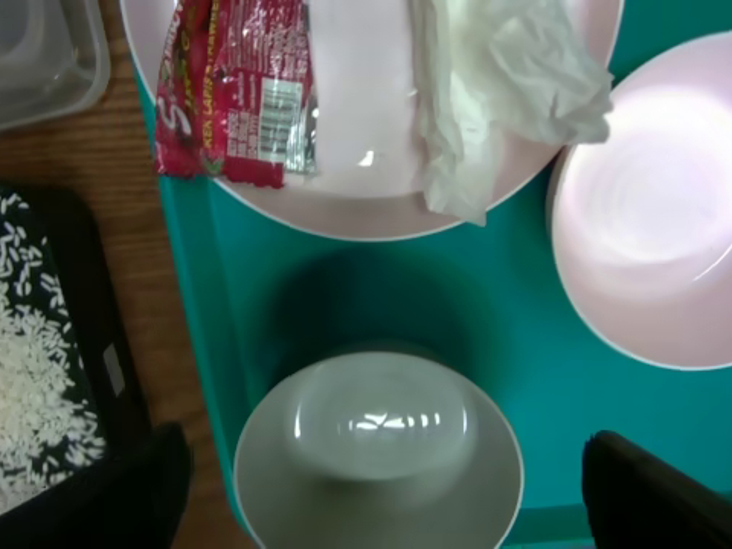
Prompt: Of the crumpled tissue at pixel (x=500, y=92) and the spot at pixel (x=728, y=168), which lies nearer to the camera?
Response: crumpled tissue at pixel (x=500, y=92)

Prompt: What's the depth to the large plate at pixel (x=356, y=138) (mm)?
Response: 211

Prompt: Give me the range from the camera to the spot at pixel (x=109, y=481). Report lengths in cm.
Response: 7.1

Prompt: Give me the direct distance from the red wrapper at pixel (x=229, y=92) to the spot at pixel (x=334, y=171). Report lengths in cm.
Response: 5.2

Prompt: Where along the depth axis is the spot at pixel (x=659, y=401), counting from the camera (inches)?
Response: 9.4

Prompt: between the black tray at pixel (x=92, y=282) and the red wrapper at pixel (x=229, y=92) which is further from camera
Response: black tray

